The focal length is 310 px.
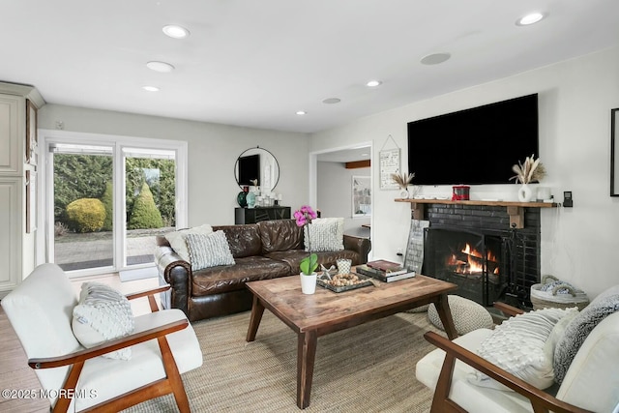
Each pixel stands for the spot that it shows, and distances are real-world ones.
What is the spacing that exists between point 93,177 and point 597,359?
18.4ft

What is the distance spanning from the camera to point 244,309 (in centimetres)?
322

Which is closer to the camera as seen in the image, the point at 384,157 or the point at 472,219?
the point at 472,219

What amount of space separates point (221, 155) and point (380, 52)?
141 inches

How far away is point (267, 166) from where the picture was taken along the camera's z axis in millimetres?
5961

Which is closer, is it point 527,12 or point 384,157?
point 527,12

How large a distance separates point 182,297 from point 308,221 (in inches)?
55.6

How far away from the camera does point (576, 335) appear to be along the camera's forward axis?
3.79 ft

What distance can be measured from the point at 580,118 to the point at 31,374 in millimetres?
4807

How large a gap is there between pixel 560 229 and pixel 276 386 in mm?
2870

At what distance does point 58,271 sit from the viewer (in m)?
1.88

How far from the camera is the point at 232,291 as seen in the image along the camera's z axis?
3.11m

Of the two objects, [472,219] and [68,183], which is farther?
[68,183]

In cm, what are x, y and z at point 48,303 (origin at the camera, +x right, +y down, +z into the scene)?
(-123, 46, 147)

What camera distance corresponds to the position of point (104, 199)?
475 centimetres

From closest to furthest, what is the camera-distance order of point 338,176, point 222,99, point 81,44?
point 81,44
point 222,99
point 338,176

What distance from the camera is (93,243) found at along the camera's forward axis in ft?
15.5

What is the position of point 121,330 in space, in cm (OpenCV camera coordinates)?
(-96, 63, 159)

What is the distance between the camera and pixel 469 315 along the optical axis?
2666mm

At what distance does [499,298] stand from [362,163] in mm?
5422

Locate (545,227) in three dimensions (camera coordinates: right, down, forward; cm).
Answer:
(228, 21, 301)

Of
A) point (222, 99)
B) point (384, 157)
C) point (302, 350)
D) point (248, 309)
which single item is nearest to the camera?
point (302, 350)

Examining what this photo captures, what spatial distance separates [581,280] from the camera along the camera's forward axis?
9.12 ft
